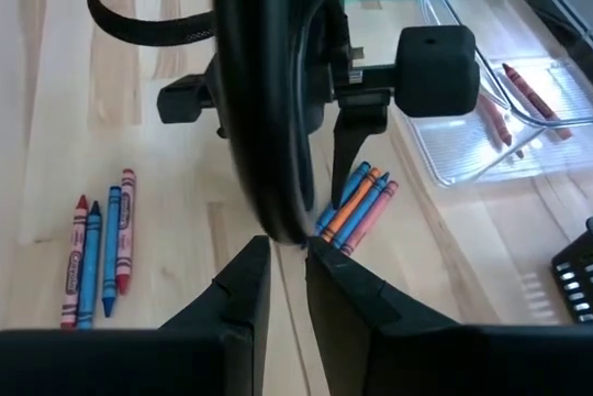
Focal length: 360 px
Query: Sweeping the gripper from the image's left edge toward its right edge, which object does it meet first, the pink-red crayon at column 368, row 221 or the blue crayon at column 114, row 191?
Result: the blue crayon
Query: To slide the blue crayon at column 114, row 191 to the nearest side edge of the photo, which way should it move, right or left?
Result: left
